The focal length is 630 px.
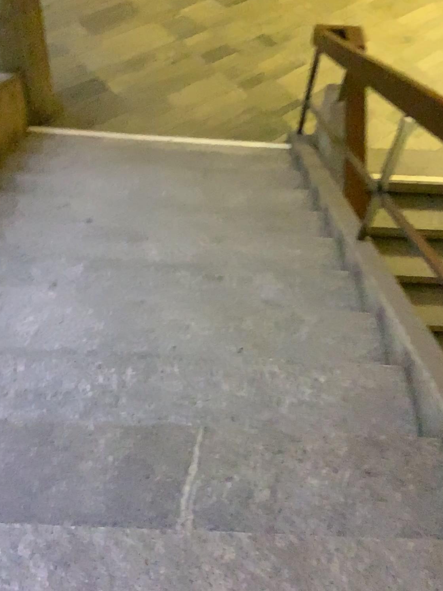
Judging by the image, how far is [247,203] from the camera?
352 cm

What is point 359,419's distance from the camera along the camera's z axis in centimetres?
197

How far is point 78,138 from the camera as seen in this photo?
4365 millimetres

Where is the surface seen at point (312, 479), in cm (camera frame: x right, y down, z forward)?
(24, 49, 172)

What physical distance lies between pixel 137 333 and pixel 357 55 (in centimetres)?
172

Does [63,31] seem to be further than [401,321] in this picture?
Yes

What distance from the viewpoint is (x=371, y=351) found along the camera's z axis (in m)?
2.32

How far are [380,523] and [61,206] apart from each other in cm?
227

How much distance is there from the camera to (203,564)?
143cm

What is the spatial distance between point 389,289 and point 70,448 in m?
1.39

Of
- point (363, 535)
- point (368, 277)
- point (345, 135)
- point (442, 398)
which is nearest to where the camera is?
point (363, 535)

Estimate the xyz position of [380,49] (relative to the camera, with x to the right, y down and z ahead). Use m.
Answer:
(1.17, -1.80, 4.52)

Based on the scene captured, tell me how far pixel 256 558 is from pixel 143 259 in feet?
5.22

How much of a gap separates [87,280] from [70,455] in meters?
1.00

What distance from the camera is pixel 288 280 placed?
2743mm

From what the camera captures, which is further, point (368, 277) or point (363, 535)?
point (368, 277)

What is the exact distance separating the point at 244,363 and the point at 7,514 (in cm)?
90

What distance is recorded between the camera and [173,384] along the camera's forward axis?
6.67ft

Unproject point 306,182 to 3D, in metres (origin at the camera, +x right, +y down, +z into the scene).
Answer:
(0.53, -0.70, 3.87)

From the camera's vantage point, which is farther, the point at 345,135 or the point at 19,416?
the point at 345,135

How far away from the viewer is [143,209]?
3.29 m

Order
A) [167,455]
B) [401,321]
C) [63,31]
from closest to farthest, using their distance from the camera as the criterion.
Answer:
[167,455] < [401,321] < [63,31]

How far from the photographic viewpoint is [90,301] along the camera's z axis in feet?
7.93
